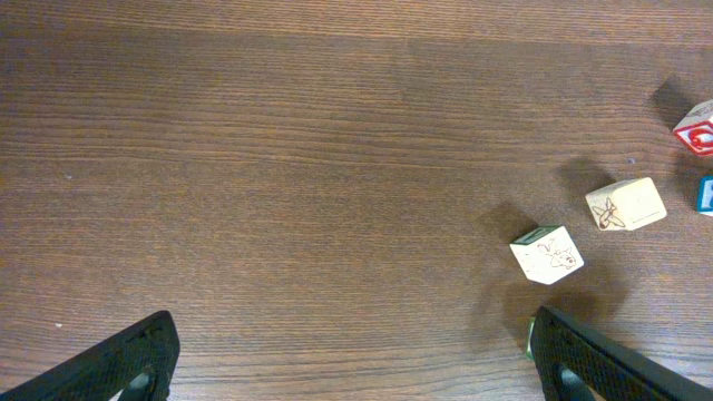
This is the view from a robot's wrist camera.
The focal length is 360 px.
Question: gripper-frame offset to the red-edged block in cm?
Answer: right 25.9 cm, then up 0.2 cm, then forward 20.1 cm

